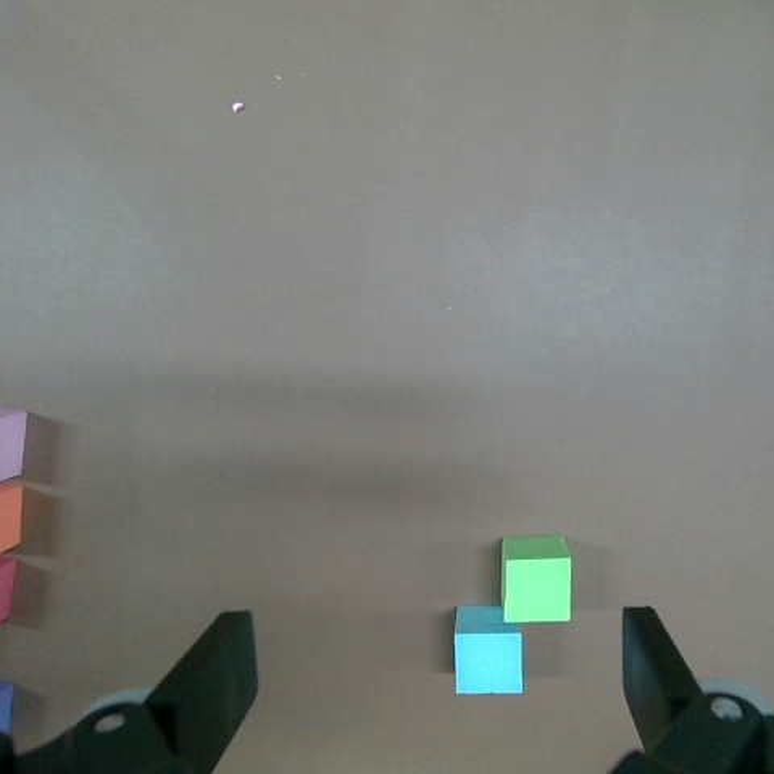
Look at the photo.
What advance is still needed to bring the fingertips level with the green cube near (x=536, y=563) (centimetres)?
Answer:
37.9 cm
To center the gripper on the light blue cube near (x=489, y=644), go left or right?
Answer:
right
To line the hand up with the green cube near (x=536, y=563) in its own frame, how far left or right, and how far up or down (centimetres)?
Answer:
right: 6.4 cm, down: 14.1 cm
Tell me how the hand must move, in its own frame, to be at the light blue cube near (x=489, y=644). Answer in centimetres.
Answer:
right: 2.2 cm, down: 21.8 cm, forward: 38.0 cm
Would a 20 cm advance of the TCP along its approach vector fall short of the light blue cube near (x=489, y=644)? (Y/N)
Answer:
Y
